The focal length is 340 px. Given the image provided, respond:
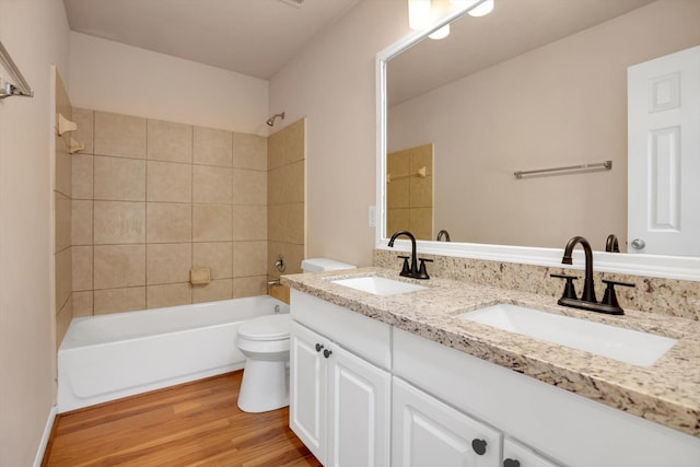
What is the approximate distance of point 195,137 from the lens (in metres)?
2.92

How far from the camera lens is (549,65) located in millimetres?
1214

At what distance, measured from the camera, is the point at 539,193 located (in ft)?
4.08

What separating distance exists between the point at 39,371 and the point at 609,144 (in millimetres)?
2480

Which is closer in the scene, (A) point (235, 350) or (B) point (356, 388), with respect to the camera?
(B) point (356, 388)

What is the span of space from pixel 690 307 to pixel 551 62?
0.87 m

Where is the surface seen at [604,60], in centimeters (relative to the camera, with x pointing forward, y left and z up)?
(107, -80, 54)

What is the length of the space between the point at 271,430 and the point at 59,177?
1883 millimetres

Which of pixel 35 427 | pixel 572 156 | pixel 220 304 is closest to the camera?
pixel 572 156

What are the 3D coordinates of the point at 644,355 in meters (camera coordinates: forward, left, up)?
(0.83, -0.72, -0.30)

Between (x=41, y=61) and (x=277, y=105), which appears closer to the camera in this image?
(x=41, y=61)

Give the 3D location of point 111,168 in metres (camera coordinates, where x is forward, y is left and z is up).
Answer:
(2.60, 1.81, 0.49)

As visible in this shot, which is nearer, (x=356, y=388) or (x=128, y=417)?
(x=356, y=388)

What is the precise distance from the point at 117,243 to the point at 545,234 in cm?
285

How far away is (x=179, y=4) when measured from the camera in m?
2.15

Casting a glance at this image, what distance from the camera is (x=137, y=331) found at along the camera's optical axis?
2656 millimetres

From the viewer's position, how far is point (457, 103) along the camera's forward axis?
1541 mm

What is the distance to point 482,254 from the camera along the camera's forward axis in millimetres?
1396

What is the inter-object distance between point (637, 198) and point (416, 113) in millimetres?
1023

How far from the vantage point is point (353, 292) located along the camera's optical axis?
123 centimetres

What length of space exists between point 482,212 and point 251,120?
2.53 m

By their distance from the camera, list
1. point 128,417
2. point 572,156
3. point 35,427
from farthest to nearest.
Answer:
point 128,417 > point 35,427 > point 572,156

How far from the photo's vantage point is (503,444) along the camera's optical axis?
28.9 inches
